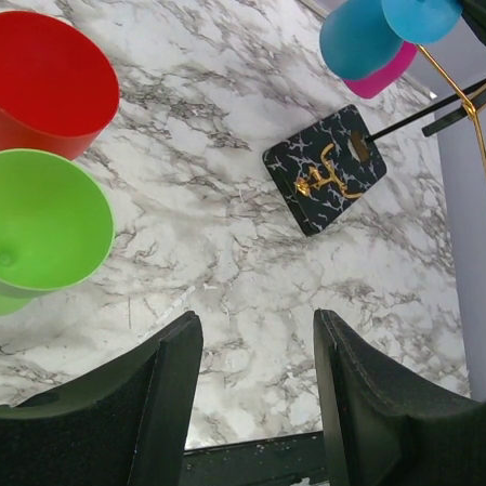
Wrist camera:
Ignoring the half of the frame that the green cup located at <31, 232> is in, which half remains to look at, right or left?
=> Right
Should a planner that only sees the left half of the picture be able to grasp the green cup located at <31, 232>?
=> Yes
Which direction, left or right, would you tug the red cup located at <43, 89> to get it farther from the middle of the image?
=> Left
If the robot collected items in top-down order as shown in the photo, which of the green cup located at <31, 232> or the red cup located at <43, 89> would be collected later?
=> The green cup
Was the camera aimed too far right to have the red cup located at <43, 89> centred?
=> Yes
